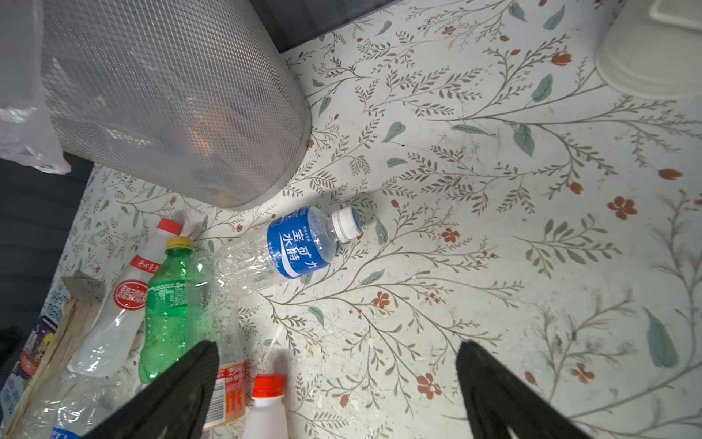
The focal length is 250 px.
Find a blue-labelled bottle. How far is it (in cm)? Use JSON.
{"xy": [274, 255], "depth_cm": 24.1}
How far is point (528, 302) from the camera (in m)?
0.202
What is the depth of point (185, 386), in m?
0.075
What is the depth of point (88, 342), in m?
0.320
